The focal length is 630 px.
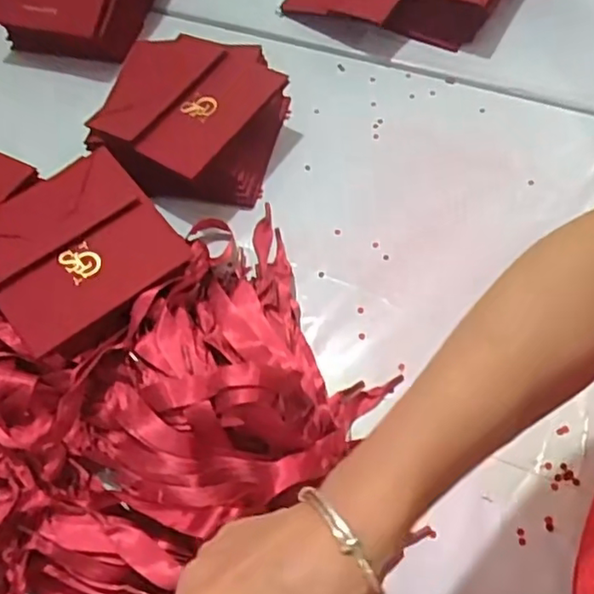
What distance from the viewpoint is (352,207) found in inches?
22.70

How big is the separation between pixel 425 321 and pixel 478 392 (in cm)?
25.7

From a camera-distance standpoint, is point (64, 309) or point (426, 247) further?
point (426, 247)

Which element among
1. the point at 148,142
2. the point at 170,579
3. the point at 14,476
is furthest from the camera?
the point at 148,142

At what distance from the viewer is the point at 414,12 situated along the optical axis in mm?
627

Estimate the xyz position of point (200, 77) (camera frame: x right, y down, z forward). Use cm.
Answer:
(-9.0, -20.5, 58.5)

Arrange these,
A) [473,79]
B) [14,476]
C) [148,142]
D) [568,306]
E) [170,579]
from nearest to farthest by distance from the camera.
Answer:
[568,306] → [170,579] → [14,476] → [148,142] → [473,79]

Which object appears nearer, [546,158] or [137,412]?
[137,412]

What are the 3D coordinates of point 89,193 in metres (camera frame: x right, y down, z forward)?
(-0.176, -0.088, 0.534)

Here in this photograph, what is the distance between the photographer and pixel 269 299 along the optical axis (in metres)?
0.501

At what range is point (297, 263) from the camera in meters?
0.541

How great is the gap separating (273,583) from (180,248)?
330 millimetres

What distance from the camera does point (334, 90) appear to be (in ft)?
2.115

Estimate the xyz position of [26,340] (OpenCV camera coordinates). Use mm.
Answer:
(-206, 33, 480)

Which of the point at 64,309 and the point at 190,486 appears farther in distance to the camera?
the point at 64,309

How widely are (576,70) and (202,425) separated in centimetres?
51.1

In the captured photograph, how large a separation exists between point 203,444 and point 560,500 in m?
0.251

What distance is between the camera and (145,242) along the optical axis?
51.8 centimetres

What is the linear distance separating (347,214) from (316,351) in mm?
140

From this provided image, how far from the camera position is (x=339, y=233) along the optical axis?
0.562 metres

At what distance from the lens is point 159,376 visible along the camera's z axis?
444 mm

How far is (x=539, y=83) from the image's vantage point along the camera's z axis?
629mm

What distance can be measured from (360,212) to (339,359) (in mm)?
148
